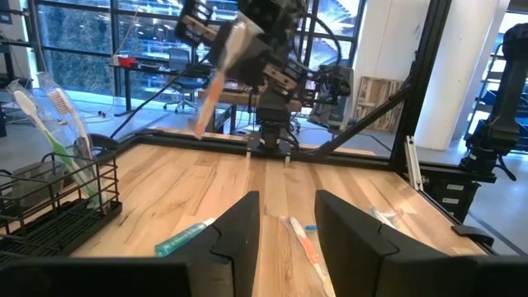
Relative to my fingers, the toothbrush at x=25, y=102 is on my left.
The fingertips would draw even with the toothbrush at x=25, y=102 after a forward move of 8.7 inches.
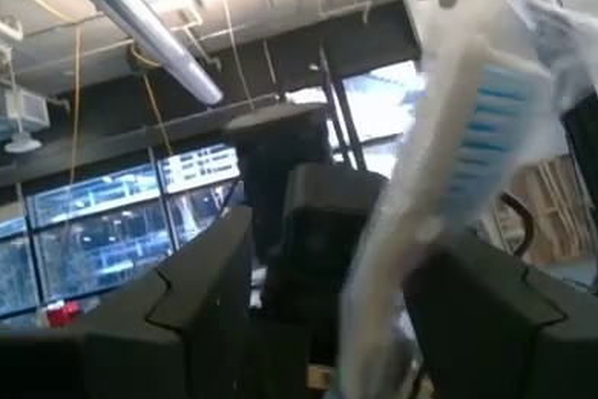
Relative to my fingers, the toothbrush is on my right.
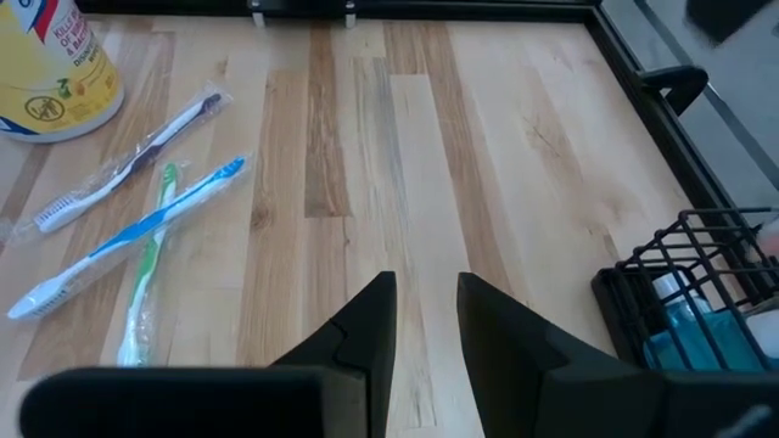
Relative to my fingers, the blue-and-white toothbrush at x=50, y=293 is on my left.
